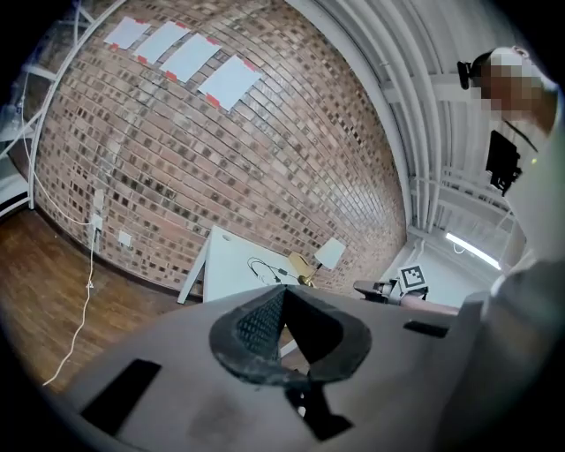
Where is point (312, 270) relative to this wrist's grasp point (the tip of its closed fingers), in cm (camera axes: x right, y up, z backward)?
(21.5, -32.7, -88.2)

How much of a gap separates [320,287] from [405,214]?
2.23 m

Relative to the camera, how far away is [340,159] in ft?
3.17

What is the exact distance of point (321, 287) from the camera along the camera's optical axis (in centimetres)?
167.2

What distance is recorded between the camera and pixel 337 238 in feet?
4.45

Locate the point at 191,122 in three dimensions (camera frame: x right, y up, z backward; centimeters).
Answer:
(-47.1, 50.9, -50.6)

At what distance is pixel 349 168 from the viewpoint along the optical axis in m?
1.04

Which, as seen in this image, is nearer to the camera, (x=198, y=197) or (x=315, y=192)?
(x=198, y=197)

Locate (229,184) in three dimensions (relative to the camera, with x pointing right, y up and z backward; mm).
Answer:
(-309, 219, -727)

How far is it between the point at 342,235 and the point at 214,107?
1.51 m

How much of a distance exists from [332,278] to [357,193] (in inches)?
45.87

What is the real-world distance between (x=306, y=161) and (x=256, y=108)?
457 mm

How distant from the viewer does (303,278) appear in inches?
34.51

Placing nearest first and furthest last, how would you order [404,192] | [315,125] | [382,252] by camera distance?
1. [315,125]
2. [404,192]
3. [382,252]

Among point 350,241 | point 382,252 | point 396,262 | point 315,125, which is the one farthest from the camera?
point 396,262

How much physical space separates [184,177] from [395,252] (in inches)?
161.65

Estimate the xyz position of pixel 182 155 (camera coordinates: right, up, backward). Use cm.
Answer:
(-52.8, 34.5, -55.7)

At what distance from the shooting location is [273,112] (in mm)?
646

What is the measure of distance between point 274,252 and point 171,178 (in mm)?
858

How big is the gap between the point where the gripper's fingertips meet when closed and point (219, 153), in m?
0.76

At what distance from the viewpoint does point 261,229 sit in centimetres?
93.3

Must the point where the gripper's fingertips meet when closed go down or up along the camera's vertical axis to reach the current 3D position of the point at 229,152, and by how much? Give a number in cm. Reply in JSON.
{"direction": "up", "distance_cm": 43.5}

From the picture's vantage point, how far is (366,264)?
6.765 ft

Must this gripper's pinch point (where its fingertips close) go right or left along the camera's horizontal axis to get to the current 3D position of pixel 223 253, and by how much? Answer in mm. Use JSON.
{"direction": "left", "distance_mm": 294}

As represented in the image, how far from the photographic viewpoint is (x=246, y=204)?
81.7 cm

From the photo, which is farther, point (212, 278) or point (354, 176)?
point (354, 176)
